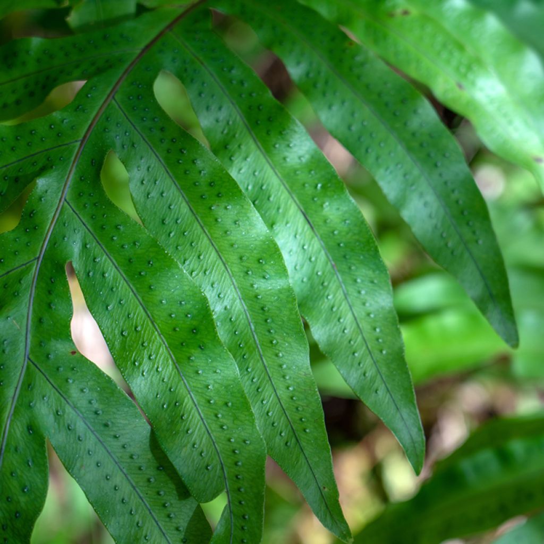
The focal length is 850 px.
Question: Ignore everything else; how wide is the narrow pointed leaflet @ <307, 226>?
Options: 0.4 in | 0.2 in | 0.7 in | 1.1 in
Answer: 1.1 in

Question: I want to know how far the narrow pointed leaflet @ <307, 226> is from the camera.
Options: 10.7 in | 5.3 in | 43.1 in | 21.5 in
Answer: 10.7 in

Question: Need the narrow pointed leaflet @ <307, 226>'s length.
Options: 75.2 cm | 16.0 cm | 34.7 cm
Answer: 16.0 cm

